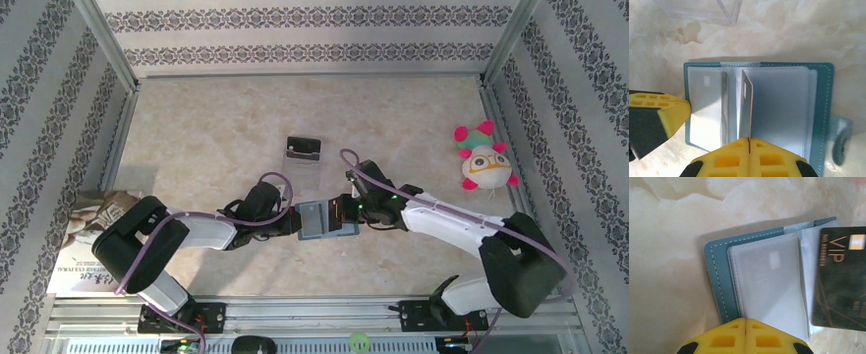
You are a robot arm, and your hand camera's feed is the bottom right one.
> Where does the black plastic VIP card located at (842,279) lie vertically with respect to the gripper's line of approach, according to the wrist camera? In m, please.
up 0.016 meters
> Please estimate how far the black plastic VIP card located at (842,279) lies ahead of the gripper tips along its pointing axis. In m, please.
0.032 meters
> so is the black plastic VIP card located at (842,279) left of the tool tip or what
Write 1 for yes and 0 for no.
0
